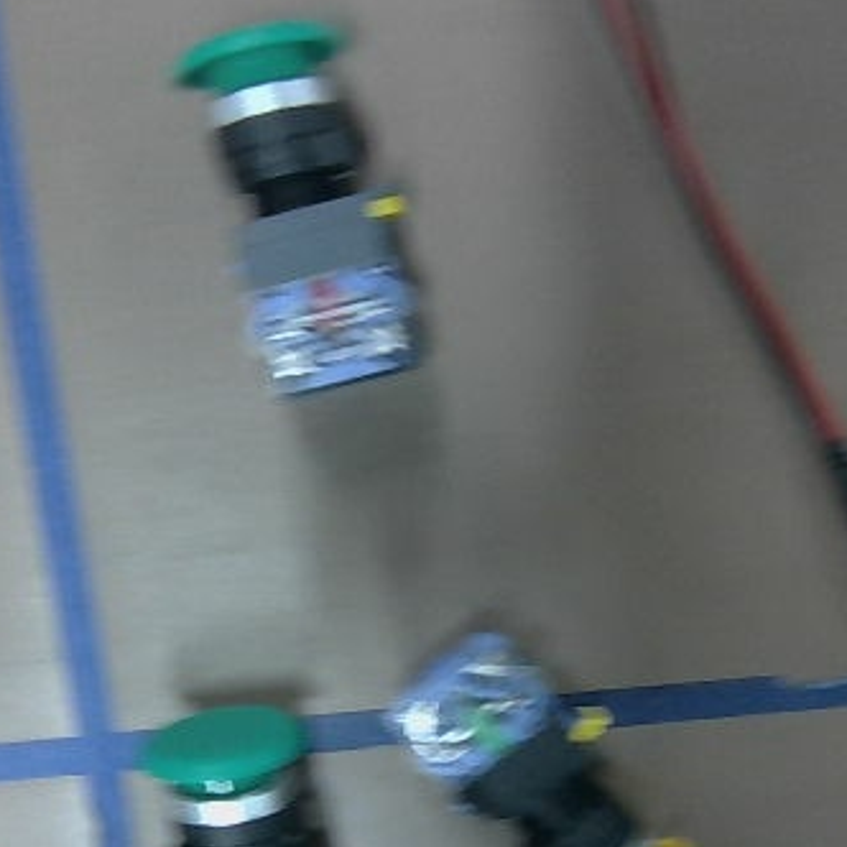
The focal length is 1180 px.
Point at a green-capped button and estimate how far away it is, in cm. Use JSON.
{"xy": [223, 751], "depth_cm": 27.0}
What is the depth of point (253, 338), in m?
0.290
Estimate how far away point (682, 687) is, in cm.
30.5
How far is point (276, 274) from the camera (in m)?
0.259
